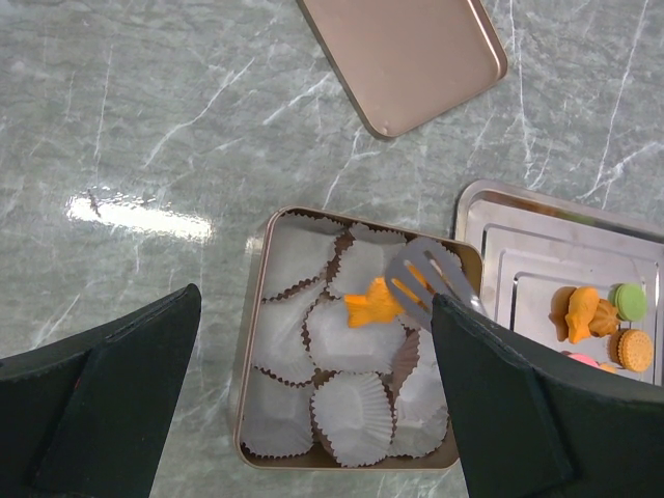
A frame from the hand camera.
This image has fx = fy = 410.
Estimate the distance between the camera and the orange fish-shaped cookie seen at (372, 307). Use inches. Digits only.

12.1

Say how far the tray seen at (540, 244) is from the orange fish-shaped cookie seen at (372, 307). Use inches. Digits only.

9.4

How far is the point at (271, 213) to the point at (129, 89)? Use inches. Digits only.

5.7

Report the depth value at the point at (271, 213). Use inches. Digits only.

13.5

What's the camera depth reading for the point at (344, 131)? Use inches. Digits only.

14.6

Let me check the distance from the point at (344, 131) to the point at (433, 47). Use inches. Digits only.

5.3

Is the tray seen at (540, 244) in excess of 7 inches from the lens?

Yes

